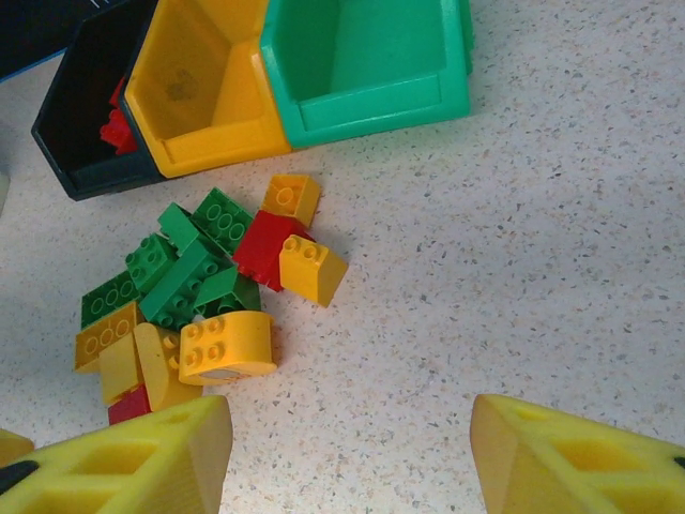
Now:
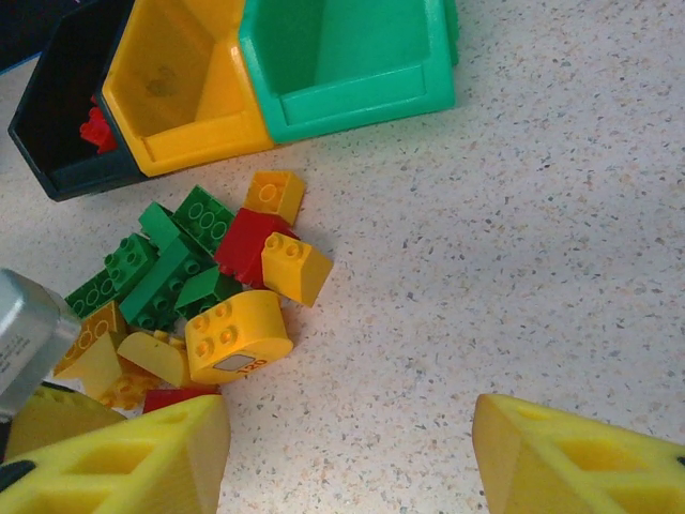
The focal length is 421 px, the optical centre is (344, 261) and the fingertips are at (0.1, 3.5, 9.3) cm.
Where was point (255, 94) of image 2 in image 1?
[274, 101]
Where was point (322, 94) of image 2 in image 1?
[340, 101]
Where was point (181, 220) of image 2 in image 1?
[199, 221]
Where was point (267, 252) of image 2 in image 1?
[285, 254]
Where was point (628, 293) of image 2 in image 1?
[636, 299]
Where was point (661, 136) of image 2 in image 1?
[670, 147]
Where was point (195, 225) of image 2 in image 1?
[213, 226]
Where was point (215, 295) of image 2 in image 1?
[234, 294]
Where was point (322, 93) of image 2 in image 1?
[340, 100]
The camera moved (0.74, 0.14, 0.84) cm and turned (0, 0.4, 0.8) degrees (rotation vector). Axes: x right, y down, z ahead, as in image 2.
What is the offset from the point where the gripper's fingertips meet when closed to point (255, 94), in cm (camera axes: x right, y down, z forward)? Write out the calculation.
In image 1: (274, 101)
Lens distortion: small
Corrected for the turn = (274, 101) rotated by (0, -0.4, -0.8) degrees = (269, 102)
Parallax in x = 269 − 255 = 14 px
Pixels from centre = 269 − 344 = -75 px
Depth = (focal length × move right − pixels from centre × move ahead) ÷ parallax = (421 × 0.74 − (-75) × 0.84) ÷ 14 = (311.54 − (-63)) ÷ 14 = 374.54 ÷ 14 = 26.8 cm
Right of the camera = (x − centre x) × depth ÷ focal length = (255 − 344) × 26.8 ÷ 421 = -5.7 cm
Down from the camera = (y − centre y) × depth ÷ focal length = (94 − 261) × 26.8 ÷ 421 = -10.6 cm
Offset = (right, down, depth) − fingertips = (-5.7, -10.6, 26.8) − (0.1, 3.5, 9.3) = (-5.8, -14.1, 17.5) cm
Would the fingertips close on that exact spot? no
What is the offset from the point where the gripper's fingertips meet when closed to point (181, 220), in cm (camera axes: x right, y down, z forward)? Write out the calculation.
In image 1: (199, 221)
Lens distortion: small
Corrected for the turn = (199, 221) rotated by (0, -0.4, -0.8) degrees = (195, 223)
Parallax in x = 195 − 181 = 14 px
Pixels from centre = 195 − 344 = -149 px
Depth = (focal length × move right − pixels from centre × move ahead) ÷ parallax = (421 × 0.74 − (-149) × 0.84) ÷ 14 = (311.54 − (-125.16)) ÷ 14 = 436.7 ÷ 14 = 31.2 cm
Right of the camera = (x − centre x) × depth ÷ focal length = (181 − 344) × 31.2 ÷ 421 = -12.1 cm
Down from the camera = (y − centre y) × depth ÷ focal length = (220 − 261) × 31.2 ÷ 421 = -3.0 cm
Offset = (right, down, depth) − fingertips = (-12.1, -3.0, 31.2) − (0.1, 3.5, 9.3) = (-12.2, -6.5, 21.9) cm
Would the fingertips close on that exact spot? no
